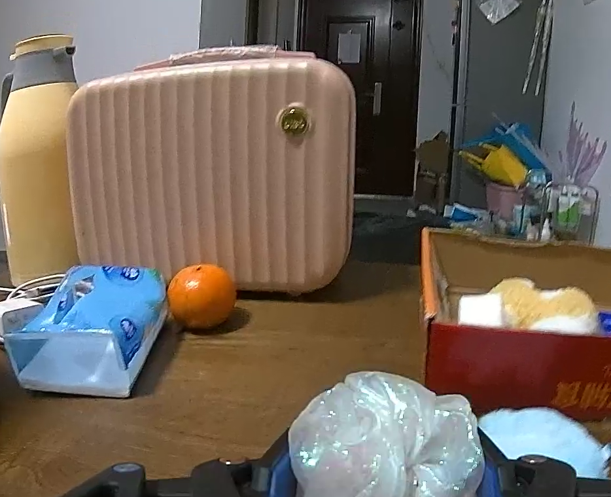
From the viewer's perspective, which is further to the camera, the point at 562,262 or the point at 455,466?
the point at 562,262

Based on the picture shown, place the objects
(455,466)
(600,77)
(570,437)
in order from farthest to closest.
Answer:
(600,77)
(570,437)
(455,466)

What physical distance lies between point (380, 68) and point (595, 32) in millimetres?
2823

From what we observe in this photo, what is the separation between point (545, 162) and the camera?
2133 millimetres

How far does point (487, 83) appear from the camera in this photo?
2723mm

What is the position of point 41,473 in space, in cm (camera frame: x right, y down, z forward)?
(-17.3, 13.1, 25.3)

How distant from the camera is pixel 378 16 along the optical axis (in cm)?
432.7

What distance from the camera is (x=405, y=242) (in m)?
1.248

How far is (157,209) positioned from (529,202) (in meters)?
1.969

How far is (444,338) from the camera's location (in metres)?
0.282

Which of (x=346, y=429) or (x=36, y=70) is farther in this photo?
(x=36, y=70)

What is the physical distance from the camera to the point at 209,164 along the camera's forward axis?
462mm

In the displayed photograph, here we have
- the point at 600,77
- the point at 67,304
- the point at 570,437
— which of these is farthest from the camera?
the point at 600,77

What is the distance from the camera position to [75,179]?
0.487m

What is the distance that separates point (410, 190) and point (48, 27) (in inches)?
140.96

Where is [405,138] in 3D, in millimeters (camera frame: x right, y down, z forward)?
(939, -1085, 4633)

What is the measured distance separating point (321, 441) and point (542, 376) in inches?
8.57

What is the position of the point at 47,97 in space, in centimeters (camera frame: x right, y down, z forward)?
(-31.4, -18.8, 51.2)

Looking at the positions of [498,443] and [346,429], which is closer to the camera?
[346,429]

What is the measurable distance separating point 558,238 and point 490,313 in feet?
6.141

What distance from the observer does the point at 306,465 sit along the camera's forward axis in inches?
4.41

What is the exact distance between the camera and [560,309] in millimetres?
334

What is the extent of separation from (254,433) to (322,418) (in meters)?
0.192
